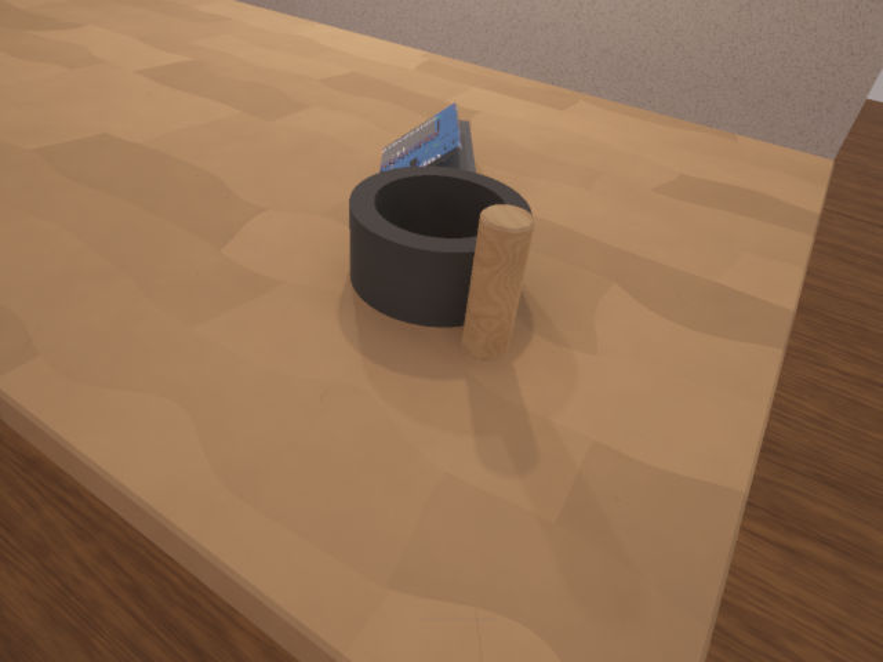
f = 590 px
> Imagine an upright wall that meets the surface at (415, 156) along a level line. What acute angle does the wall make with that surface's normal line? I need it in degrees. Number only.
37
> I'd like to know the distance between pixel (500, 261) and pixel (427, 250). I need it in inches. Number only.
1.7
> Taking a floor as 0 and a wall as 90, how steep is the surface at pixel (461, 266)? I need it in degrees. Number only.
90
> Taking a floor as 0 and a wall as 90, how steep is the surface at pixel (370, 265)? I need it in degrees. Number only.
90
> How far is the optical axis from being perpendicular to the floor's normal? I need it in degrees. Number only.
39
